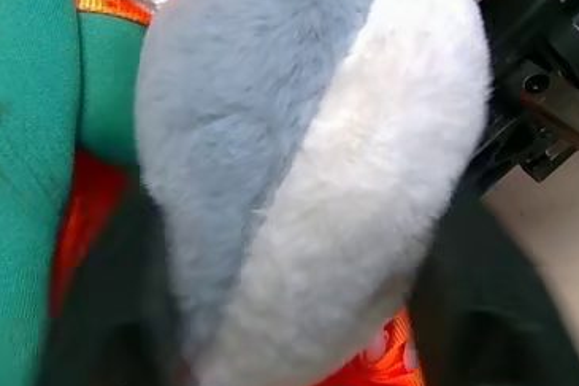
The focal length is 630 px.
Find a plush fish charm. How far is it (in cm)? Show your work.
Position in the image: (321, 140)
Edge pixels: (135, 105), (455, 185)
Apparent size = √((455 - 135)² + (185 - 105)²) = 330 px
Actual size ≈ 5.1 cm
Depth = focal length · actual size / apparent size = 630 · 5.1 / 330 = 9.7 cm
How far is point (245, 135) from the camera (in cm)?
9.2
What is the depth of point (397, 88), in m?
0.09
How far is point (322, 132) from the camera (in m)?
0.09
